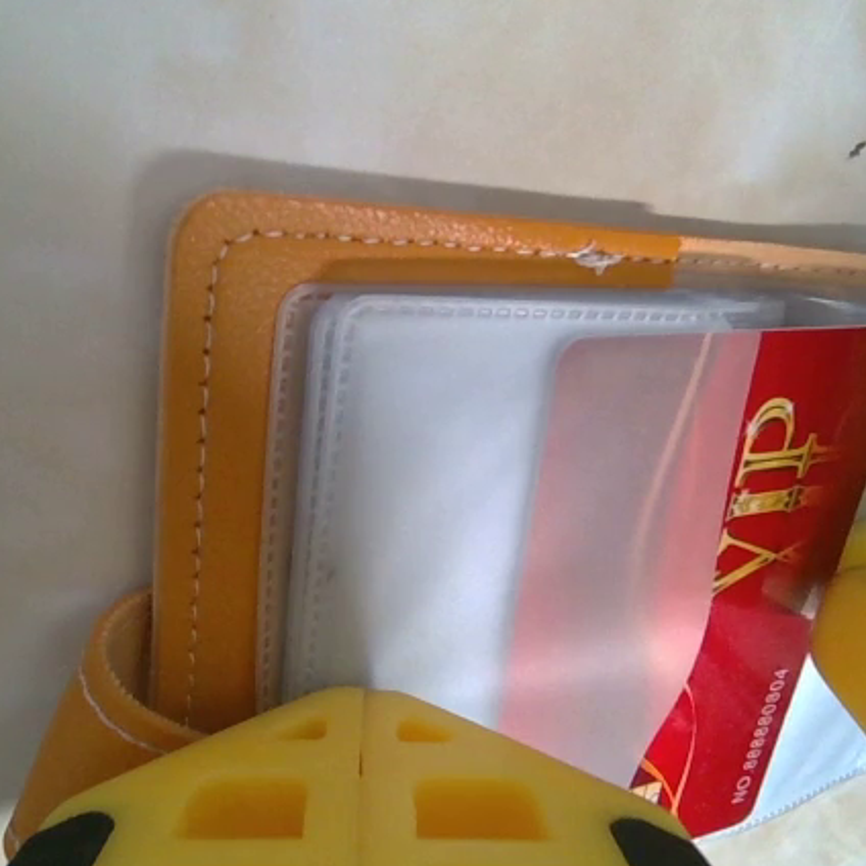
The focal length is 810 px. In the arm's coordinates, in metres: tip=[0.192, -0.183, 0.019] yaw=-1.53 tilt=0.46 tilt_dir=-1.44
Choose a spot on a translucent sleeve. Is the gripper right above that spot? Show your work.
Translucent sleeve: at (429, 513)
Where the gripper would land: (327, 682)
Gap right in the picture ≈ 0.008 m
Gap up in the picture ≈ 0.028 m
Picture right, in the arm's axes = (cos(yaw), sin(yaw)) = (cos(-1.53), sin(-1.53)) = (0.041, -0.999)
Picture up, in the arm's axes = (-sin(yaw), cos(yaw)) = (0.999, 0.041)
Move = gap right × picture right + gap up × picture up = 0.008 × (0.041, -0.999) + 0.028 × (0.999, 0.041) = (0.028, -0.007) m
New position = tip + move = (0.192, -0.183) + (0.028, -0.007) = (0.220, -0.190) m
Length of the move = √(0.028² + (-0.007)²) = 0.029 m
Lined up (within 0.02 m)? 0.029 ≥ 0.02, so no
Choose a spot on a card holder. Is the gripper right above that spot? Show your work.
Card holder: at (215, 452)
Where the gripper would land: (327, 682)
Gap right in the picture ≈ -0.014 m
Gap up in the picture ≈ 0.037 m
Picture right, in the arm's axes = (cos(yaw), sin(yaw)) = (cos(-1.53), sin(-1.53)) = (0.041, -0.999)
Picture up, in the arm's axes = (-sin(yaw), cos(yaw)) = (0.999, 0.041)
Move = gap right × picture right + gap up × picture up = -0.014 × (0.041, -0.999) + 0.037 × (0.999, 0.041) = (0.036, 0.016) m
New position = tip + move = (0.192, -0.183) + (0.036, 0.016) = (0.228, -0.167) m
Length of the move = √(0.036² + 0.016²) = 0.039 m
Lined up (within 0.02 m)? 0.039 ≥ 0.02, so no
